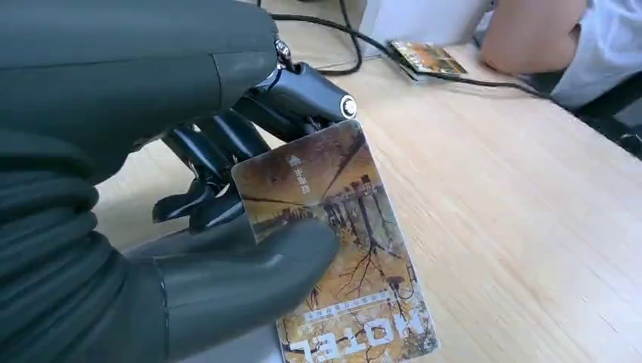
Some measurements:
At what distance from the camera does the point at <338, 76> appear? Reply in plain English. 292 millimetres.
Is distance camera to the point at <396, 63> smaller than 210 millimetres? True or false? false
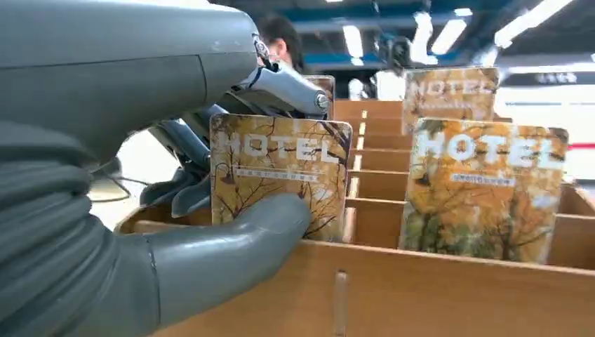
At what distance from the camera does the point at <527, 130> appear? Reply in plain English. 132 millimetres.
